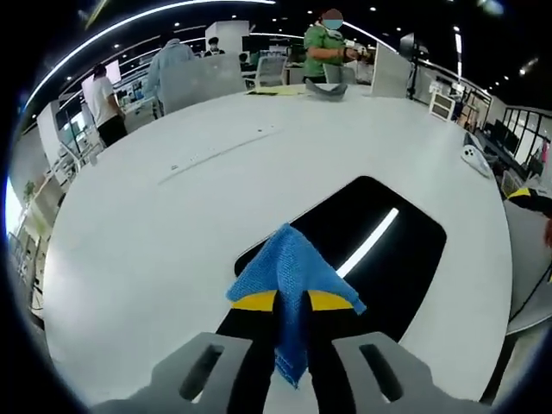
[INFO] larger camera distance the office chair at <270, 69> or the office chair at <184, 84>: office chair at <270, 69>
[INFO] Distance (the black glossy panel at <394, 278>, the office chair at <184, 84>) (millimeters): 1079
